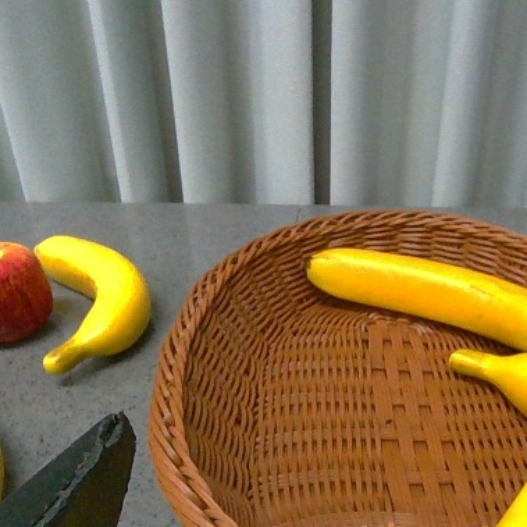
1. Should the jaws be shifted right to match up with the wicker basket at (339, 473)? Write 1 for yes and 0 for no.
1
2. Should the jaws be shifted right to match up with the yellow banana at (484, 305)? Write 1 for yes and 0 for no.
1
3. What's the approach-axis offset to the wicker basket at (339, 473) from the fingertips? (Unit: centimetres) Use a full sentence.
Looking down the gripper's axis, the fingertips are behind the wicker basket at (339, 473) by 11.8cm.
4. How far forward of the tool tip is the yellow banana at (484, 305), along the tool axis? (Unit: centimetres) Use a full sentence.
Looking down the gripper's axis, the fingertips are behind the yellow banana at (484, 305) by 22.0cm.
